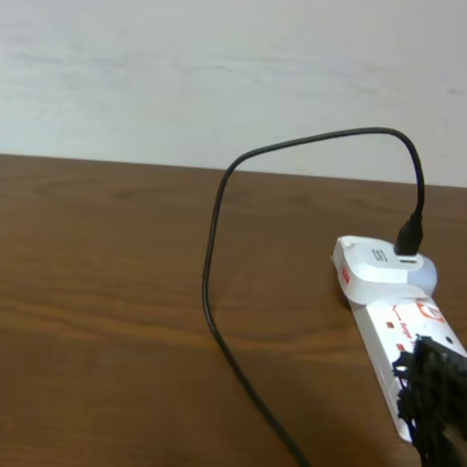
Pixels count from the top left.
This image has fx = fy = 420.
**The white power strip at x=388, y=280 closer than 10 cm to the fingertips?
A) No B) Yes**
A

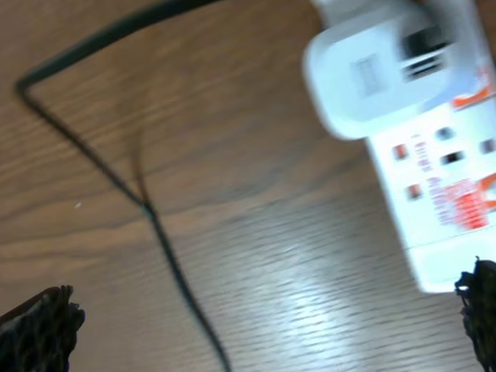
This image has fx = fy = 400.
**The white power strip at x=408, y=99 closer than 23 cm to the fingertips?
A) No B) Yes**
B

